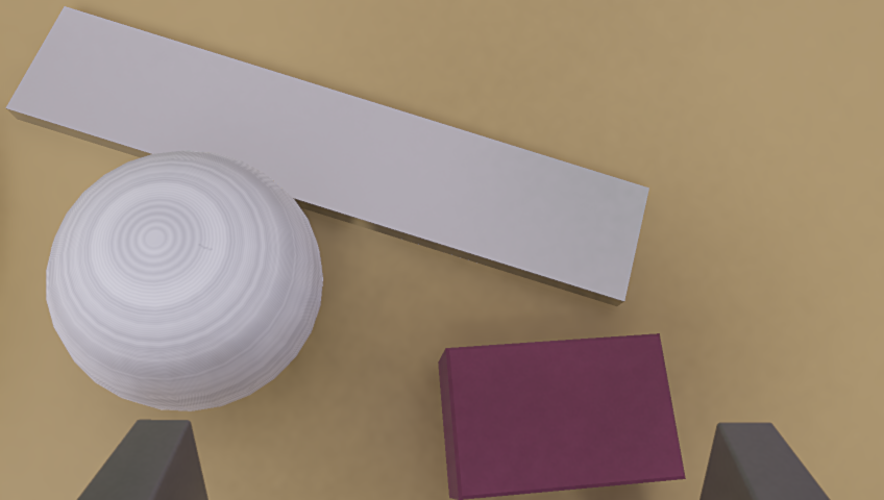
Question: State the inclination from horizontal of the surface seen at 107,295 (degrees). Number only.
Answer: 24

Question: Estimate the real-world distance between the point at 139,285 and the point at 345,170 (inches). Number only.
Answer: 3.0

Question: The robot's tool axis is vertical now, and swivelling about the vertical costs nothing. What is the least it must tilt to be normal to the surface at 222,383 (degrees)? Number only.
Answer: 69

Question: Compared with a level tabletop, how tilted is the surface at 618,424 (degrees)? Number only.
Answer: 0

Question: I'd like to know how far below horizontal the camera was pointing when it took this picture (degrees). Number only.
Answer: 71

